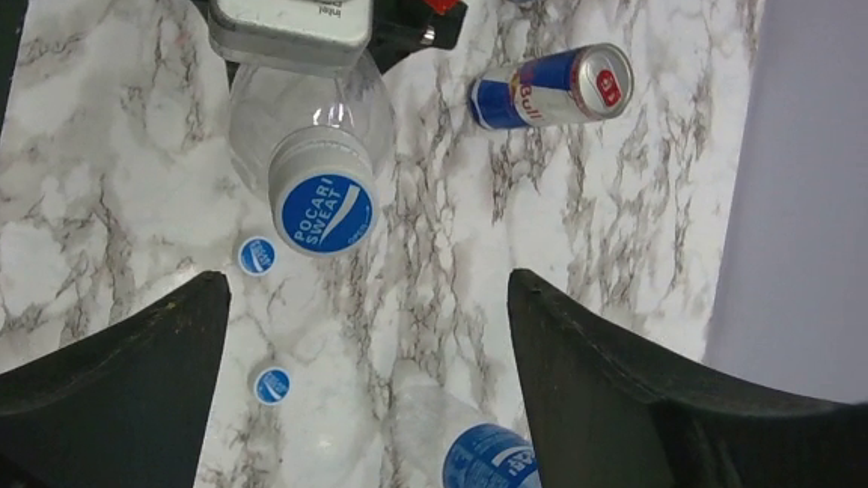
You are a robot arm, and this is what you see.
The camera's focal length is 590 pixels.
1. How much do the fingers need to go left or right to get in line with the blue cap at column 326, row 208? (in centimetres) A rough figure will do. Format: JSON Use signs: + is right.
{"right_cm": -1}
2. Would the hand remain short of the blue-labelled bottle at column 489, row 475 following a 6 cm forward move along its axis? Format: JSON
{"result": false}
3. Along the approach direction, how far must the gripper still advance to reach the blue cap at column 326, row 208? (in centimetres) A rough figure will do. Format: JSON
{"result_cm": 2}
